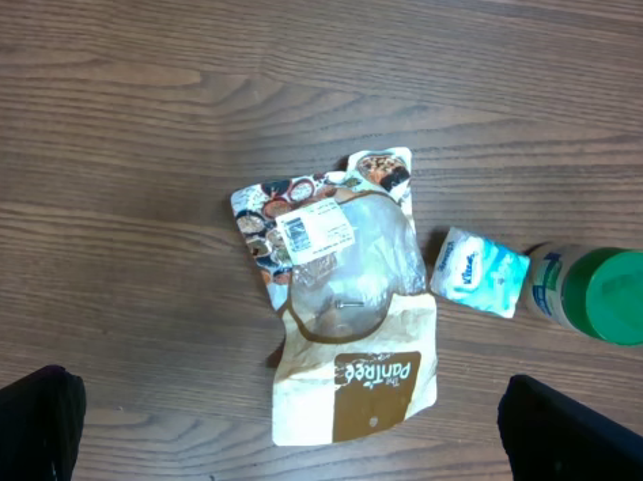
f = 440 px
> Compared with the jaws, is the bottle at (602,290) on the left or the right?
right
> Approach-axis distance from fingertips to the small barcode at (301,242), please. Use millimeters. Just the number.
211
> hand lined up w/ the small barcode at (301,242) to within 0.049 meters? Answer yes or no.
No
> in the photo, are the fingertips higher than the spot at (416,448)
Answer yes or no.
Yes
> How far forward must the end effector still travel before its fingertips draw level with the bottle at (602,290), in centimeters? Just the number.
17.7
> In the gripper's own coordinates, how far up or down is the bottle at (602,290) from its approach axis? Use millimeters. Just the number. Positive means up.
-88
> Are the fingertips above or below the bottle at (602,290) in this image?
Below
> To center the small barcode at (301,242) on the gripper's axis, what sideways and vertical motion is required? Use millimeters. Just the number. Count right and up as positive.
[9, -70]
